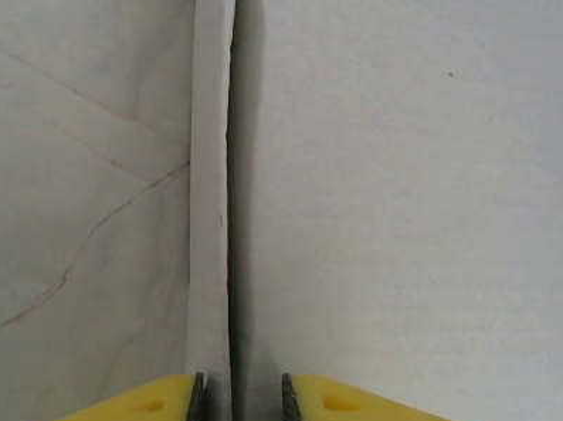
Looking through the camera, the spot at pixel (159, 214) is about 4.6 in away.
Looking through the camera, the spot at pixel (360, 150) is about 4.9 in away.
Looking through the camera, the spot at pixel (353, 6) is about 5.1 in away.
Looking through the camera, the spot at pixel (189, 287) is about 4.6 in away.
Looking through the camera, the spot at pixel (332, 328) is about 4.6 in away.
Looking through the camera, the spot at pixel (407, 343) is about 4.9 in away.
